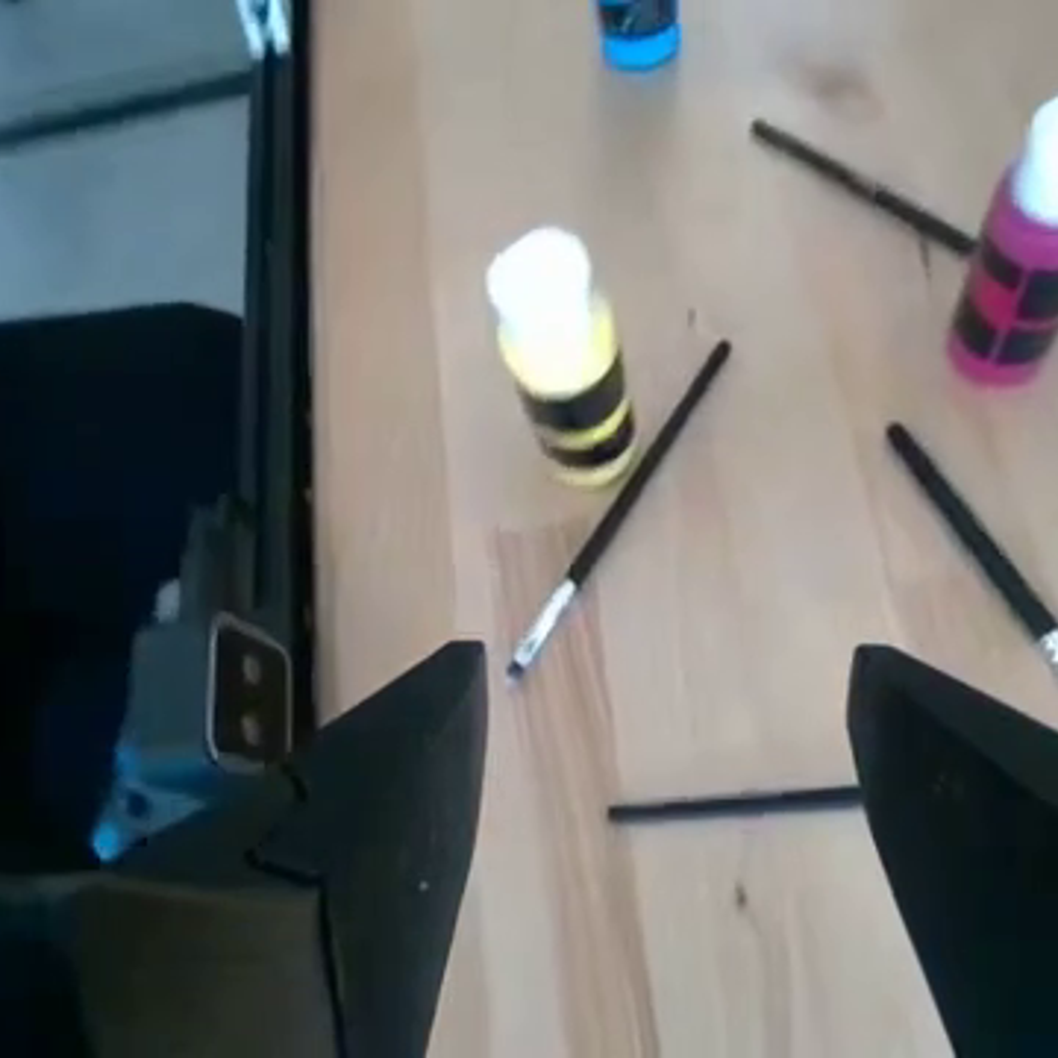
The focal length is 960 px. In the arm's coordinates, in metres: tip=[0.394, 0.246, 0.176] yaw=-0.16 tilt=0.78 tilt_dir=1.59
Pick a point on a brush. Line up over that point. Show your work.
Brush: pixel (727, 800)
Spot straight below the gripper: (735, 838)
Error right in the picture ~ -0.002 m
Error up in the picture ~ 0.011 m
Picture right, in the arm's axes = (cos(yaw), sin(yaw)) = (cos(-0.16), sin(-0.16)) = (0.987, -0.159)
Picture up, in the arm's axes = (-sin(yaw), cos(yaw)) = (0.159, 0.987)
Move = error right * picture right + error up * picture up = -0.002 * (0.987, -0.159) + 0.011 * (0.159, 0.987) = (0.000, 0.011) m
Target = tip + move = (0.394, 0.246) + (0.000, 0.011) = (0.394, 0.257) m
Length of the move = sqrt(0.000**2 + 0.011**2) = 0.011 m
Already lined up (within 0.02 m)? 0.011 < 0.02, so yes
